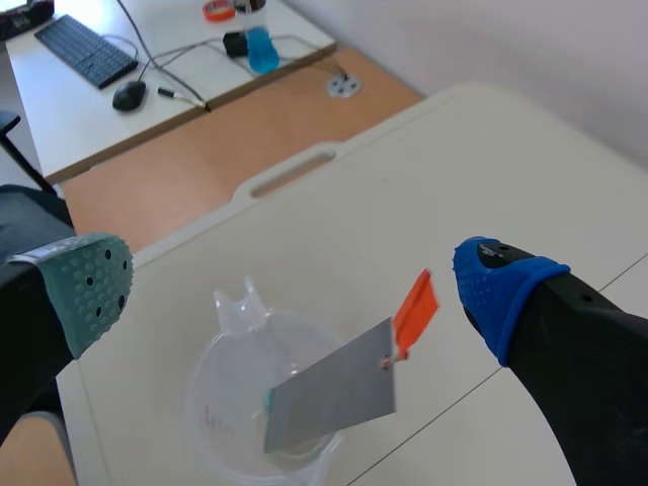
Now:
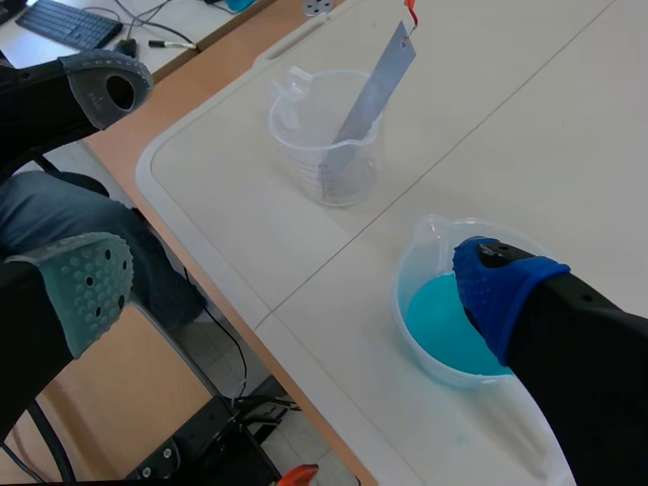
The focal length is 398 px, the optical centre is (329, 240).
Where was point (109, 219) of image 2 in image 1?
hidden
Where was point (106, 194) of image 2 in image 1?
hidden
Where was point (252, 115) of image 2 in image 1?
[212, 278]
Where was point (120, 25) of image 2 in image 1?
[135, 64]
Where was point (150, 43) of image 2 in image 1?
[159, 90]
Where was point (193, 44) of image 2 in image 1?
[203, 101]
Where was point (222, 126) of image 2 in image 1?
[173, 283]
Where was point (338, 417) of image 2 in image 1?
out of view
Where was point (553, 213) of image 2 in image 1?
out of view
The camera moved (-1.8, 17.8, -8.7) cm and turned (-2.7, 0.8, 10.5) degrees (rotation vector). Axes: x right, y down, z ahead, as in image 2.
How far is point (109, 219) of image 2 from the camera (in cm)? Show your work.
Match in image 1: hidden, so can't triangulate
Estimated depth ~ 102.6 cm
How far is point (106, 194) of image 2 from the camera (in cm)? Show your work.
Match in image 1: hidden, so can't triangulate
Estimated depth ~ 116.2 cm
